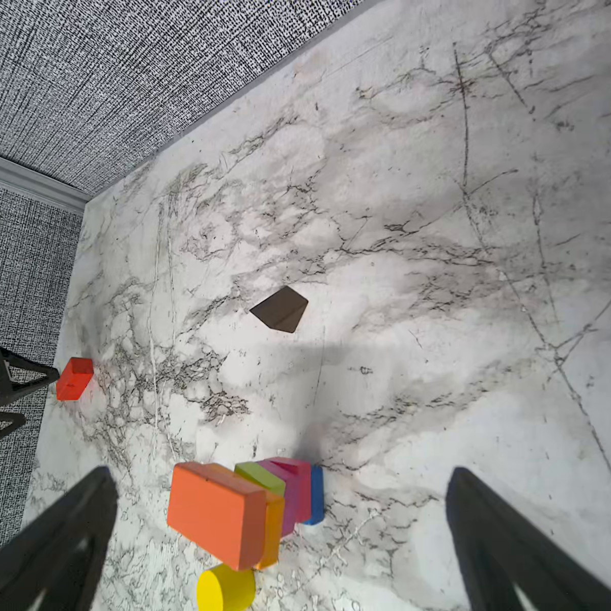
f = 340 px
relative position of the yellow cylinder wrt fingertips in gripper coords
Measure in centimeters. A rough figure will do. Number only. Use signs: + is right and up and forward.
(-4, -19, +6)

